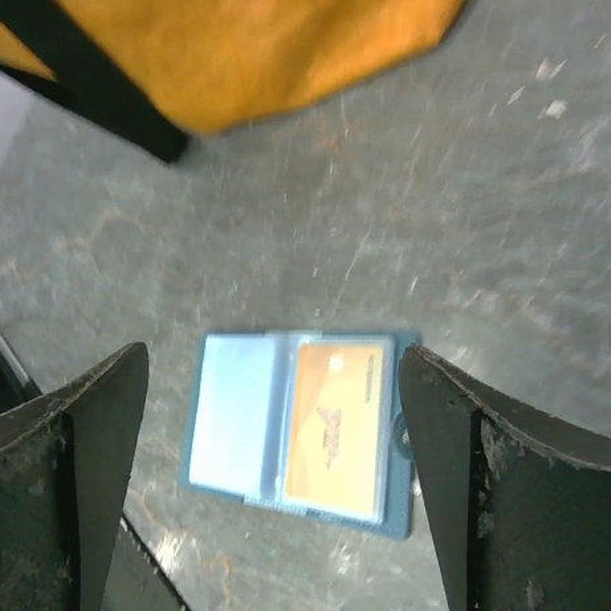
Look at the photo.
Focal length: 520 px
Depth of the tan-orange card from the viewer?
roughly 27.9cm
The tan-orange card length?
roughly 8.8cm
